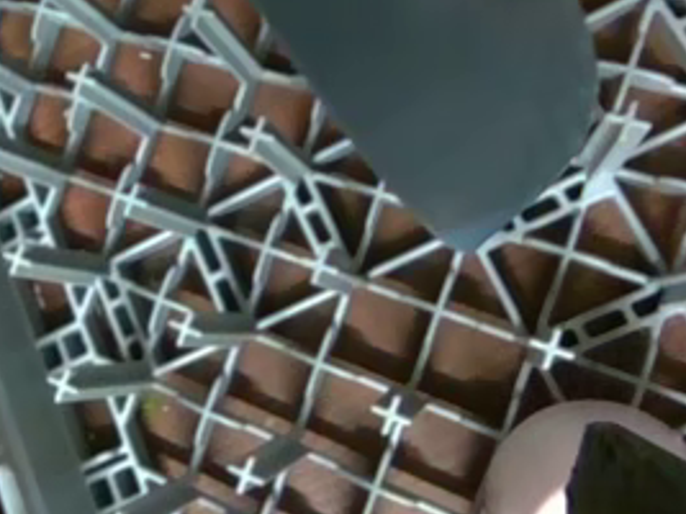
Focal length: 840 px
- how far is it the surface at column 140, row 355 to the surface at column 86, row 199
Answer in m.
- 0.083 m.
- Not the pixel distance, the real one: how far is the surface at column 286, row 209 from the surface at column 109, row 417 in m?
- 0.128 m.
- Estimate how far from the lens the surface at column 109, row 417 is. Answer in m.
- 0.382 m.
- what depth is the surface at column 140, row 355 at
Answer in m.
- 0.380 m.
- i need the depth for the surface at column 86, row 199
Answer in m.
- 0.397 m.
